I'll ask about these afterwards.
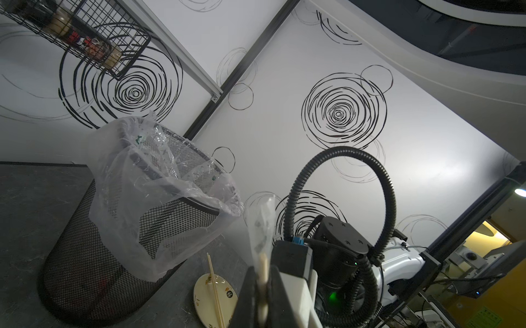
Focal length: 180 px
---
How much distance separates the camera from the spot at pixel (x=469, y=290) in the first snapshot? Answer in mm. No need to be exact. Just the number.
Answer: 509
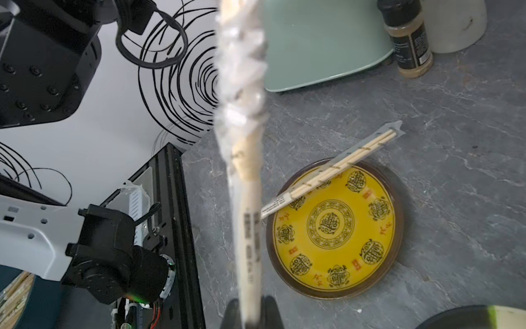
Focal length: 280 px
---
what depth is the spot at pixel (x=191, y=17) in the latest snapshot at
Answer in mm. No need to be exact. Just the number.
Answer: 510
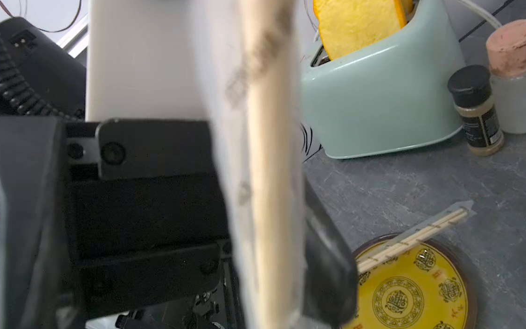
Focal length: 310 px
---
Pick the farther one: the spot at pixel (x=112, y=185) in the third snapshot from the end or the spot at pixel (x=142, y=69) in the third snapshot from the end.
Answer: spot at pixel (x=142, y=69) in the third snapshot from the end
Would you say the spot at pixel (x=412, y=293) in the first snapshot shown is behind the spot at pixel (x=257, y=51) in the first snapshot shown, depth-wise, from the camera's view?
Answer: no
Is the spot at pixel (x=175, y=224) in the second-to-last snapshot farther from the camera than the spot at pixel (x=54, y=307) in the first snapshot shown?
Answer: yes
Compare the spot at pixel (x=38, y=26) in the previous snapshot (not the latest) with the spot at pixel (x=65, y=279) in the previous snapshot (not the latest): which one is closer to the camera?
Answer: spot at pixel (x=38, y=26) in the previous snapshot (not the latest)
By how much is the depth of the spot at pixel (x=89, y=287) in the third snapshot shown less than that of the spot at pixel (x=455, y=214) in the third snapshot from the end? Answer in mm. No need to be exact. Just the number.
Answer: 554
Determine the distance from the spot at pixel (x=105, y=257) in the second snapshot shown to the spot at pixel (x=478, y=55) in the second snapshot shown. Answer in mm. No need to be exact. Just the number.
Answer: 477
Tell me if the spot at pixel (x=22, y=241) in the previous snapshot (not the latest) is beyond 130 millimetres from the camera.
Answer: yes
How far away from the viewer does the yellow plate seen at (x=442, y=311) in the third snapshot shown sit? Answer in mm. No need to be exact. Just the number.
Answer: 297
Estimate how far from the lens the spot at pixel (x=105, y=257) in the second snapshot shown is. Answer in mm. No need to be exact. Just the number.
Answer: 308
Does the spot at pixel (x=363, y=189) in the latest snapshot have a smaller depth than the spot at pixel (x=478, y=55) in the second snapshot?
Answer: no
